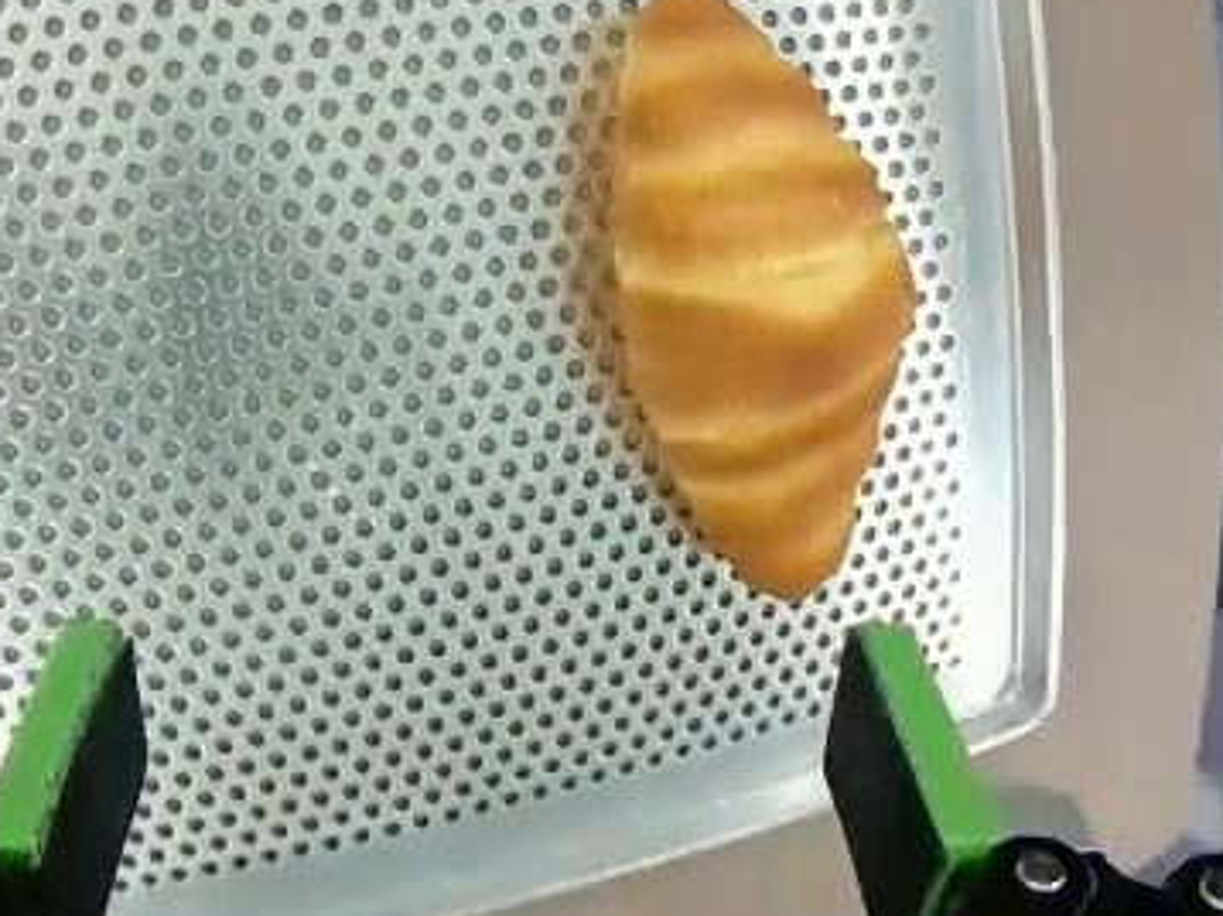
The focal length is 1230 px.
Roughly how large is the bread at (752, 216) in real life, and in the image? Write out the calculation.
Physical size ≈ 14.1 cm
Endpoints: (733, 0), (786, 599)
Apparent size = sqrt((786 - 733)^2 + (599 - 0)^2) = 601 px
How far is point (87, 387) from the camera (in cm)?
26.7
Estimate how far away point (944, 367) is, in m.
0.318
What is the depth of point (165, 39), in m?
0.259
